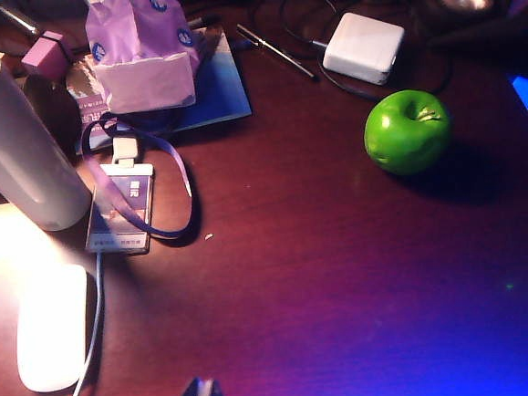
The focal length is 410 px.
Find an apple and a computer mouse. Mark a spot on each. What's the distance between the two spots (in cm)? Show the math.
Apple: at (407, 131), depth ≈ 38.4 cm
Computer mouse: at (55, 105), depth ≈ 46.0 cm
Offset across the image ≈ 36.3 cm
Depth offset = 46.0 - 38.4 = 7.6 cm
Distance = sqrt(offset across the image^2 + depth offset^2) = sqrt(36.3^2 + 7.6^2) = 37.1 cm
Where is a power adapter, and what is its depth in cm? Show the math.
Position in the image: (362, 47)
Edges: (332, 38), (394, 57)
Apparent span = sqrt((394 - 332)^2 + (57 - 38)^2) = 65 px
True span ≈ 7.8 cm
Depth = focal length * true span / apparent span = 410 * 7.8 / 65 = 49.2 cm
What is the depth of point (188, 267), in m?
0.405
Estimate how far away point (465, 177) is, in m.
0.439
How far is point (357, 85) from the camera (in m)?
0.505
